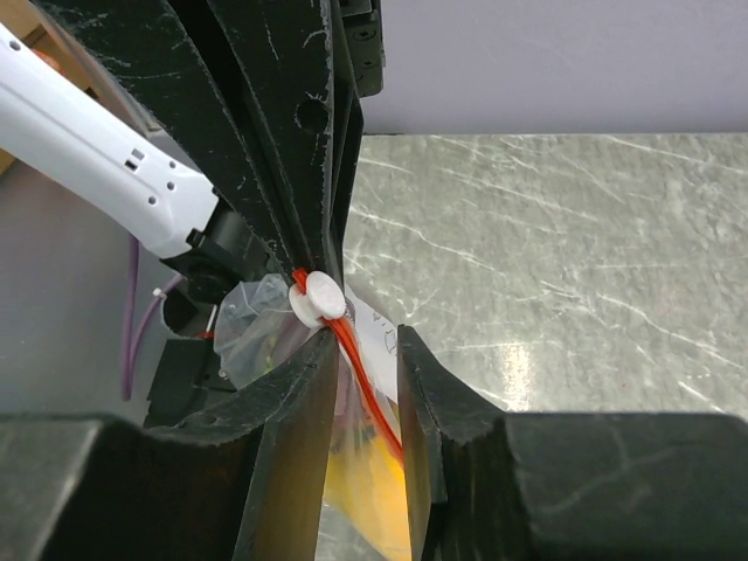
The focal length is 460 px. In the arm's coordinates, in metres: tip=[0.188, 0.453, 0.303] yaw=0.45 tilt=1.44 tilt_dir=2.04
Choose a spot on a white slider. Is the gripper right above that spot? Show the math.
White slider: pixel (316, 299)
Spot straight below the gripper: (373, 353)
Error right in the image: about -0.012 m
Error up in the image: about 0.003 m
Image right, in the arm's axes = (cos(yaw), sin(yaw)) = (cos(0.45), sin(0.45)) = (0.900, 0.435)
Image up, in the arm's axes = (-sin(yaw), cos(yaw)) = (-0.435, 0.900)
Move = error right * image right + error up * image up = -0.012 * (0.900, 0.435) + 0.003 * (-0.435, 0.900) = (-0.012, -0.003) m
Target = tip + move = (0.188, 0.453) + (-0.012, -0.003) = (0.176, 0.450) m
Length of the move = sqrt((-0.012)^2 + (-0.003)^2) = 0.012 m
Lined up (within 0.02 m)? 0.012 < 0.02, so yes
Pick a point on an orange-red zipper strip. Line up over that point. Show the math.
Orange-red zipper strip: pixel (369, 395)
Spot straight below the gripper: (373, 353)
Error right in the image: about -0.002 m
Error up in the image: about -0.013 m
Image right, in the arm's axes = (cos(yaw), sin(yaw)) = (cos(0.45), sin(0.45)) = (0.900, 0.435)
Image up, in the arm's axes = (-sin(yaw), cos(yaw)) = (-0.435, 0.900)
Move = error right * image right + error up * image up = -0.002 * (0.900, 0.435) + (-0.013) * (-0.435, 0.900) = (0.004, -0.013) m
Target = tip + move = (0.188, 0.453) + (0.004, -0.013) = (0.192, 0.440) m
Length of the move = sqrt(0.004^2 + (-0.013)^2) = 0.014 m
Already lined up (within 0.02 m)? 0.014 < 0.02, so yes
